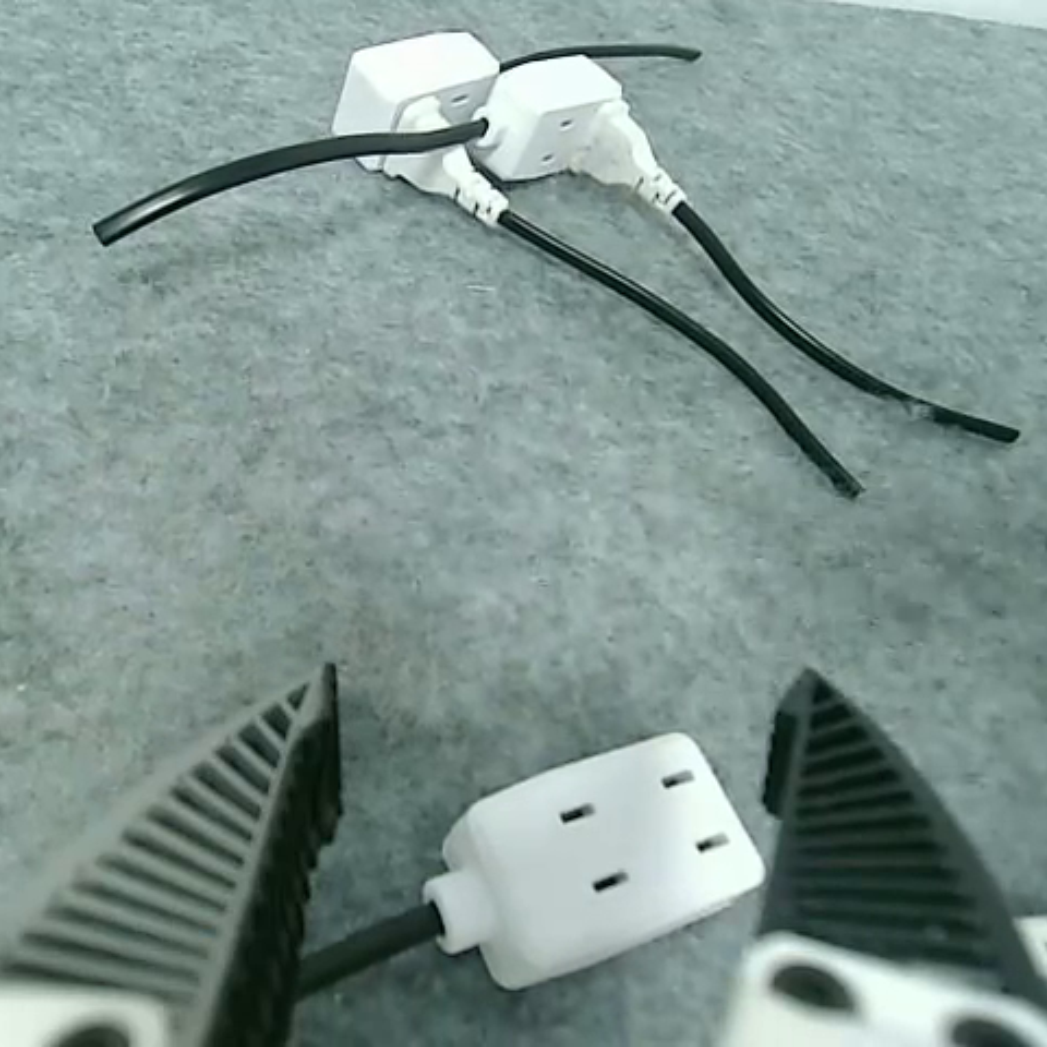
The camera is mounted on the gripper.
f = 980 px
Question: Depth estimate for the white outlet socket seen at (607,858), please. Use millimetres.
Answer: Looks like 166 millimetres.

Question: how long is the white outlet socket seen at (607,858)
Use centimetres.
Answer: It's about 5.6 centimetres long.

